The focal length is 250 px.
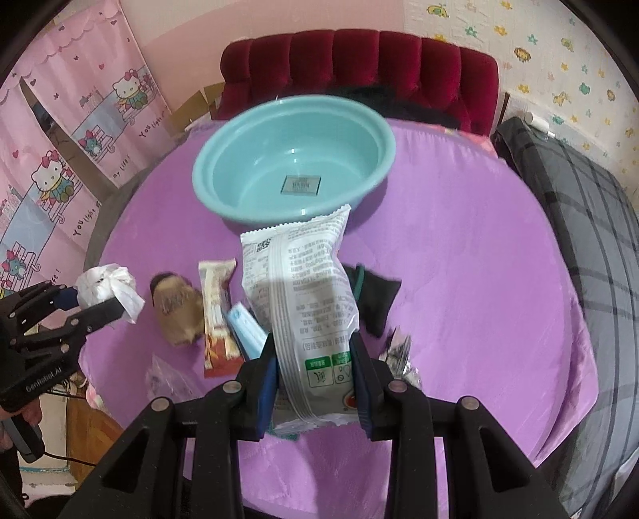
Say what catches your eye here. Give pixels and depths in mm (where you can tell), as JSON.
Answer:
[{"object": "grey plaid blanket", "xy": [591, 224]}, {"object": "tufted dark-red velvet headboard", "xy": [360, 68], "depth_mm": 709}]

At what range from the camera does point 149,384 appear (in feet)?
0.784

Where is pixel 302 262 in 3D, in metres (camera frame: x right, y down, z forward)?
(-0.006, -0.007, 0.116)

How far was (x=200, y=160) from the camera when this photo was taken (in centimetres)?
29.0

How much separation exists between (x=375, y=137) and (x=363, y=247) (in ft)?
0.519

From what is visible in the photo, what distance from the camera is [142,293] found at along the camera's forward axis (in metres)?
0.321

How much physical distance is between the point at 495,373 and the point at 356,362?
9.62 inches

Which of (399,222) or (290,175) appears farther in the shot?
(290,175)

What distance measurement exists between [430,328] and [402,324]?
34mm

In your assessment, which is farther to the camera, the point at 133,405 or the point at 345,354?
the point at 133,405

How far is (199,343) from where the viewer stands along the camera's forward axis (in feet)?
0.928

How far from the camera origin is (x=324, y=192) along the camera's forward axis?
1.156 feet

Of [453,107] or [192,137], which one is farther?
[453,107]

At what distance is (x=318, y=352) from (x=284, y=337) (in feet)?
0.052

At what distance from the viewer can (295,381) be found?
9.7 cm

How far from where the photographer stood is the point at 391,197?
1.099 feet

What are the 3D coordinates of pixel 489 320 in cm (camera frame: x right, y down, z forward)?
(21.1, 5.3, 24.1)

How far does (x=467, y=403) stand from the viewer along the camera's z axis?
6.2 cm
